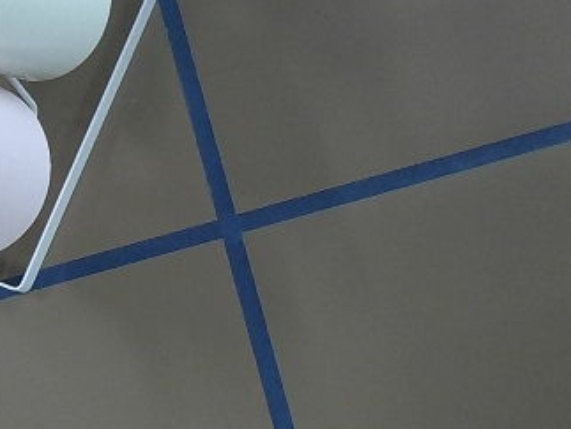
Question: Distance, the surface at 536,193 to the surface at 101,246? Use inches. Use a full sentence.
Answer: Measured in 3D, the distance from the surface at 536,193 to the surface at 101,246 is 8.8 inches.

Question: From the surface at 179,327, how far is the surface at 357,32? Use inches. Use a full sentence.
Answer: The segment joining the surface at 179,327 and the surface at 357,32 has a length of 7.1 inches.

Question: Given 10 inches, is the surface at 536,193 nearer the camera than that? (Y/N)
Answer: N

